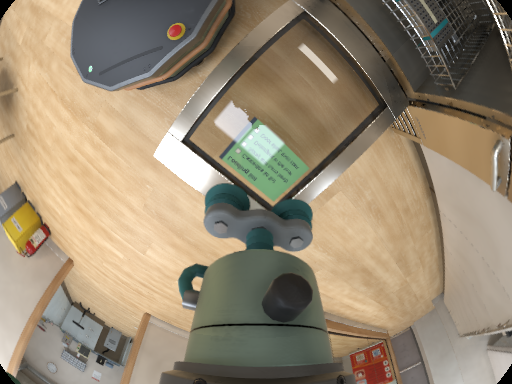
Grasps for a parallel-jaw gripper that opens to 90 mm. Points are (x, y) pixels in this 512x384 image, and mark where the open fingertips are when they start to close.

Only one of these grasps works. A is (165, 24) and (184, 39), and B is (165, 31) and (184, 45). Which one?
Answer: A

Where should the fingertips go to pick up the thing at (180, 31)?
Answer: [[168, 24], [183, 37]]

